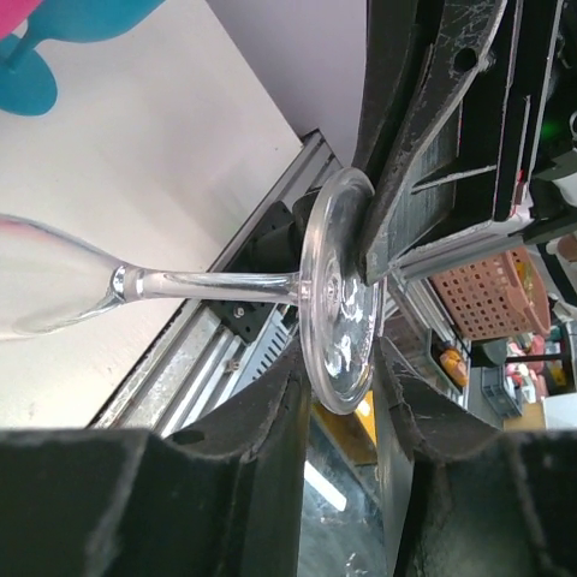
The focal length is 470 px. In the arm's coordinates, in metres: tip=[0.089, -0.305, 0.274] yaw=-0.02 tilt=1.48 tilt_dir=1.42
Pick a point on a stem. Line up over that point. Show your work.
Stem: at (219, 283)
Spot straight below the gripper: (340, 347)
Error right in the picture ≈ -0.029 m
Error up in the picture ≈ 0.019 m
Picture right, in the arm's axes = (cos(yaw), sin(yaw)) = (cos(-0.02), sin(-0.02)) = (1.000, -0.020)
Picture up, in the arm's axes = (-sin(yaw), cos(yaw)) = (0.020, 1.000)
Move = error right × picture right + error up × picture up = -0.029 × (1.000, -0.020) + 0.019 × (0.020, 1.000) = (-0.029, 0.020) m
New position = tip + move = (0.089, -0.305) + (-0.029, 0.020) = (0.060, -0.285) m
Length of the move = √((-0.029)² + 0.020²) = 0.035 m
Already lined up (within 0.02 m)? 0.035 ≥ 0.02, so no
